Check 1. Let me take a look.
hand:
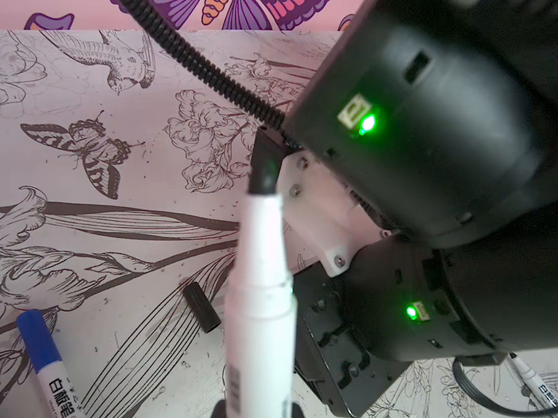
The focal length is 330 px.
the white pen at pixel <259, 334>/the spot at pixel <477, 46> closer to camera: the white pen at pixel <259, 334>
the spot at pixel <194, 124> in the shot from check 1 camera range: 34 cm
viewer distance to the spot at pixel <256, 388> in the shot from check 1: 6 cm
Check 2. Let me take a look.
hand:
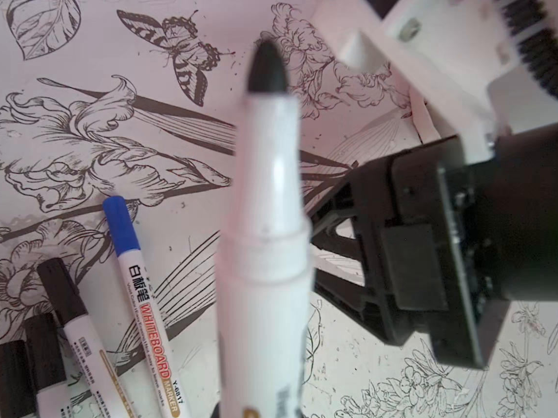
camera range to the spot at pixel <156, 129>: 24 cm
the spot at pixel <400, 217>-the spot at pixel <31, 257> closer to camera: the spot at pixel <400, 217>
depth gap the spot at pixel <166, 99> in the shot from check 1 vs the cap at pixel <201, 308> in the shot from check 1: 12 cm
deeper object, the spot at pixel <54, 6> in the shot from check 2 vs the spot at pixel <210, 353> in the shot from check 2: the spot at pixel <54, 6> in the shot from check 2
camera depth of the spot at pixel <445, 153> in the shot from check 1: 8 cm
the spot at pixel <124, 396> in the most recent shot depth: 16 cm
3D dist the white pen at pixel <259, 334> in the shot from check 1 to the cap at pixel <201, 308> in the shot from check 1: 19 cm
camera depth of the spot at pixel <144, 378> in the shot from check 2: 17 cm
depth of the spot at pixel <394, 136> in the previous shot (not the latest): 9 cm
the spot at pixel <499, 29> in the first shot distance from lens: 7 cm
